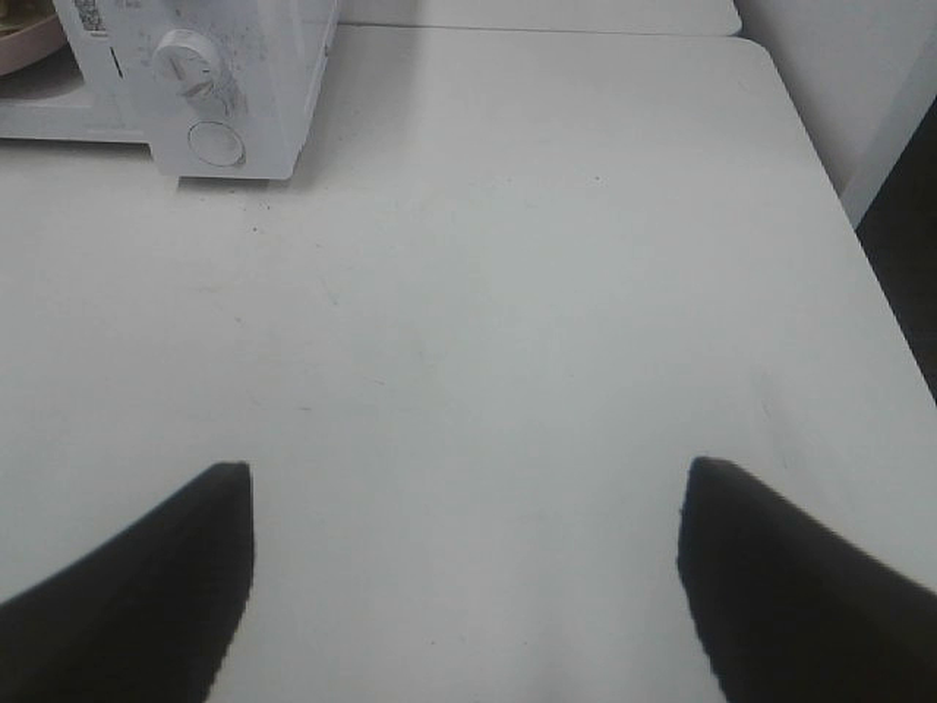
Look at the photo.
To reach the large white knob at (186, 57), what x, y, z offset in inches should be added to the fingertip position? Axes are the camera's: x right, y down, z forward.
[-6.4, -7.3, 12.1]
